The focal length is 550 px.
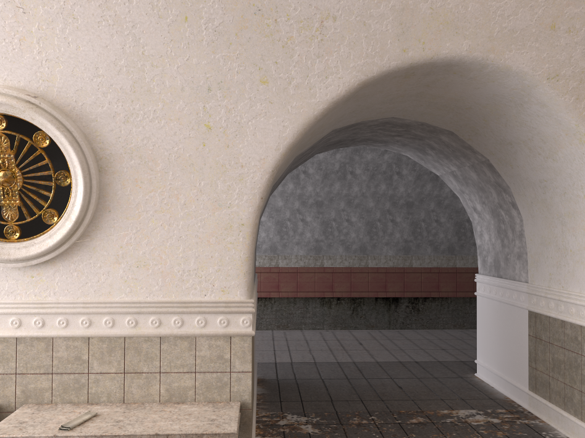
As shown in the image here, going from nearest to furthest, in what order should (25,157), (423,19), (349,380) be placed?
(423,19) → (25,157) → (349,380)

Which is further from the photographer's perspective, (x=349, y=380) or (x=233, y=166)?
(x=349, y=380)

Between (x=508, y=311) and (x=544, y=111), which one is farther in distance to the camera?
(x=508, y=311)

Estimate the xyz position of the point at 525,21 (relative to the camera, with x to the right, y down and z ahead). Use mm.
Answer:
(1451, -1230, 3418)

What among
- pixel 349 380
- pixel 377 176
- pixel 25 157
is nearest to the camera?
pixel 25 157

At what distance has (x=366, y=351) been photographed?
797 centimetres

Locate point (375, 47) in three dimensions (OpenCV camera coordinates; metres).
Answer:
(0.53, -1.09, 3.48)

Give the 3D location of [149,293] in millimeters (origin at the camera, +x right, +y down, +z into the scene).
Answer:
(-1020, 532, 3912)

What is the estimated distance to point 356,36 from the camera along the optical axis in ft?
11.3

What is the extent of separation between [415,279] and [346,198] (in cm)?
243

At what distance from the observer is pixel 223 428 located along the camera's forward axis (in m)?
3.38

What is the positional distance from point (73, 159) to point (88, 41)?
0.77 m

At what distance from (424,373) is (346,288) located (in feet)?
18.1

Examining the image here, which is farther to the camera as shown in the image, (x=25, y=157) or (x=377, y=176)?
(x=377, y=176)

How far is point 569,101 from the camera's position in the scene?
147 inches

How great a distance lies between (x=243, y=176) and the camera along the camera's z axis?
382 centimetres

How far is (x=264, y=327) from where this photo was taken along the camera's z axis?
40.0ft

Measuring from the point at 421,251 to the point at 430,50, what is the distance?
919 centimetres

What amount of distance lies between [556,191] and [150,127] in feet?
11.0

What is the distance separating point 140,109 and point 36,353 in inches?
73.4

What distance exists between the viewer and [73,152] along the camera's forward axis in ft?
11.8

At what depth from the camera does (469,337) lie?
29.7 ft

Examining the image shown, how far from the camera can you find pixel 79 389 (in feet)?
12.7
